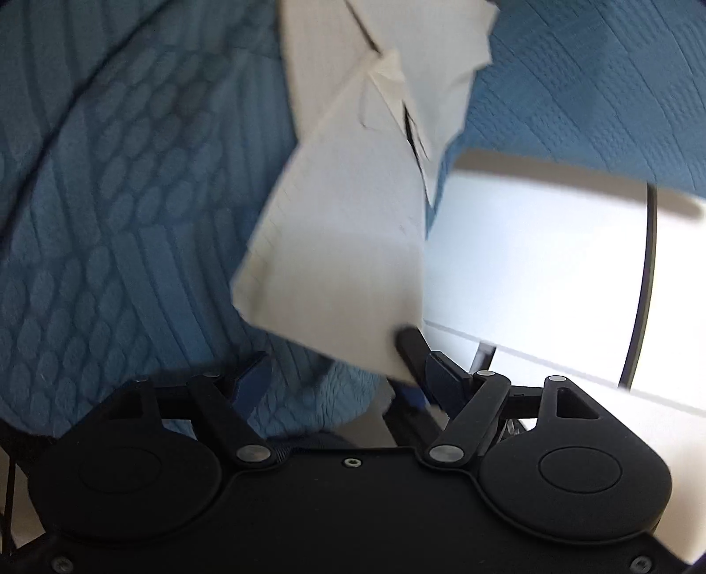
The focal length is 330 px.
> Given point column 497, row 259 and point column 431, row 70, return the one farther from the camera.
point column 497, row 259
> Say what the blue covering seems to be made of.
Textured fabric
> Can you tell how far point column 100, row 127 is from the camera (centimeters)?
6.7
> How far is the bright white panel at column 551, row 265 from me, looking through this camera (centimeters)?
42.4
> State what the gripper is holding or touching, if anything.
The right finger appears to be touching the lower corner of a cream-coloured, folded sheet-like item.
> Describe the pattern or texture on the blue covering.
Raised ovals and ribbed stripes
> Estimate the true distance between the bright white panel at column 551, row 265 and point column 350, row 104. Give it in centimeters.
39.5
